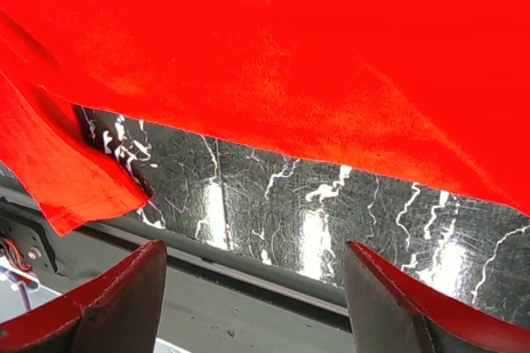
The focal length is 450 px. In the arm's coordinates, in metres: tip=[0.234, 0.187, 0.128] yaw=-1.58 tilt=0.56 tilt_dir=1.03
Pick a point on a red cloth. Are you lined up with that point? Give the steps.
Red cloth: pixel (434, 50)
Going straight down, the gripper lands at: (359, 120)
Gap right in the picture ≈ 0.030 m
Gap up in the picture ≈ 0.040 m
Picture right, in the arm's axes = (cos(yaw), sin(yaw)) = (cos(-1.58), sin(-1.58)) = (-0.009, -1.000)
Picture up, in the arm's axes = (-sin(yaw), cos(yaw)) = (1.000, -0.009)
Move = gap right * picture right + gap up * picture up = 0.030 * (-0.009, -1.000) + 0.040 * (1.000, -0.009) = (0.040, -0.030) m
New position = tip + move = (0.234, 0.187) + (0.040, -0.030) = (0.274, 0.157) m
Length of the move = sqrt(0.040^2 + (-0.030)^2) = 0.050 m
Lined up (within 0.02 m)? 0.050 >= 0.02, so no
